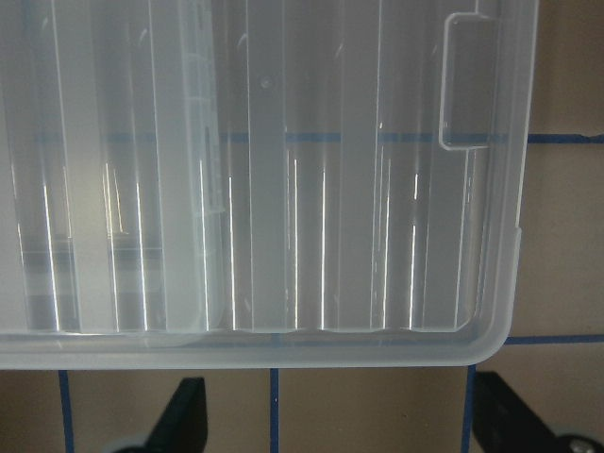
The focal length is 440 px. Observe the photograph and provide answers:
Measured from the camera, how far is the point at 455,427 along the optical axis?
545mm

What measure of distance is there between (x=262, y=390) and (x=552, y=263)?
0.372 metres

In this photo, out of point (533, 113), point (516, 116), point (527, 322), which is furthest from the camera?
point (527, 322)

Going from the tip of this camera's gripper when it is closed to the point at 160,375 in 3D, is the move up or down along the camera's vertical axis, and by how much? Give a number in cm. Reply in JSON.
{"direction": "down", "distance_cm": 11.6}

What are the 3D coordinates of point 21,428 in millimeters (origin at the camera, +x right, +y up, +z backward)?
(-334, -239, -514)

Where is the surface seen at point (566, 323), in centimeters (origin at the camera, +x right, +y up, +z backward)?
(31.7, -11.7, -52.7)

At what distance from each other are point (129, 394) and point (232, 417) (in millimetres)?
124

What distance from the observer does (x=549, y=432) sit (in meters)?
0.112

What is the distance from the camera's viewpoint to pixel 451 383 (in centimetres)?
53.5

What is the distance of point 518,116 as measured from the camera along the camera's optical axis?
28.6 centimetres

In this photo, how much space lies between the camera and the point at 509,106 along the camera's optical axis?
0.291m

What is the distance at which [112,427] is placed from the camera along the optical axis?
20.49 inches

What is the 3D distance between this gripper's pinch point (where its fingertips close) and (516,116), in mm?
221

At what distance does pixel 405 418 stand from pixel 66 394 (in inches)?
15.94

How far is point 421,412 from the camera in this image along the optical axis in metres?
0.540

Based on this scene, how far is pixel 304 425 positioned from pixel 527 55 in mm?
457

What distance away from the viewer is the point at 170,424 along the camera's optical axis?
0.115 m

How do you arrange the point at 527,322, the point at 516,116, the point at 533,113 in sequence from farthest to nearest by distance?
the point at 527,322
the point at 533,113
the point at 516,116

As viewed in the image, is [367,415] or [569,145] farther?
[367,415]

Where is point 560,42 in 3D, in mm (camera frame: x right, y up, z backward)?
(274, 196, -466)

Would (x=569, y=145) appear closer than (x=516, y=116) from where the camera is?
No

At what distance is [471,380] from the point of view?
0.534 meters

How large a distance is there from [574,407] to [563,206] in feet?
0.851

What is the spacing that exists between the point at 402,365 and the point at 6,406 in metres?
0.474

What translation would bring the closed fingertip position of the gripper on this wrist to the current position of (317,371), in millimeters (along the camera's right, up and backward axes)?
(4, -115, -364)

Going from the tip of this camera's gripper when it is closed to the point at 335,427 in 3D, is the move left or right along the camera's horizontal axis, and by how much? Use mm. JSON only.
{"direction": "right", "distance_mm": 27}

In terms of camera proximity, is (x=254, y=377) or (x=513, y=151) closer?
(x=513, y=151)
